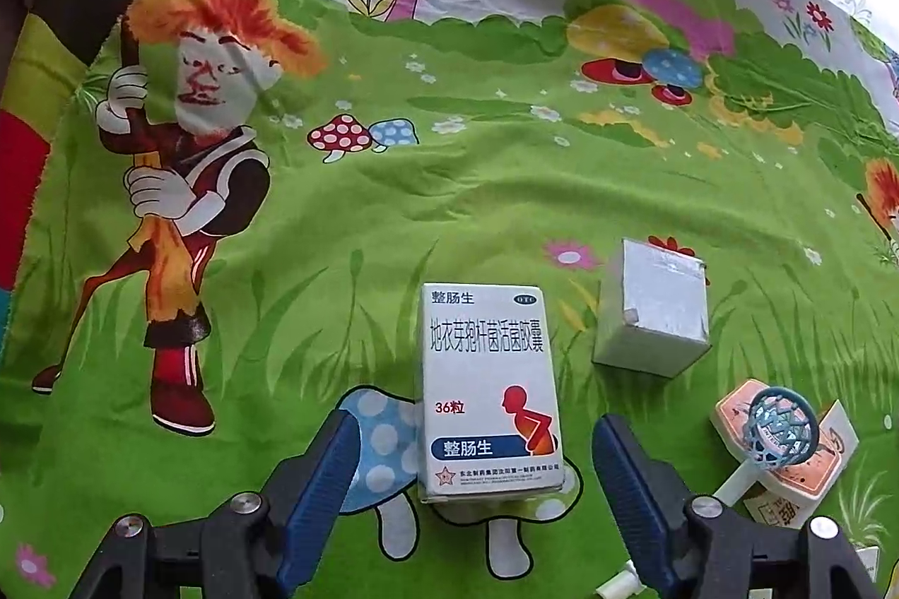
- How wide is the white box located at (490, 418), for grasping purposes, in millimetres? Number only.
= 40
- how far the cartoon cloth located at (557, 73) from the white box located at (490, 418)
(in millimetres) Number only.
= 262
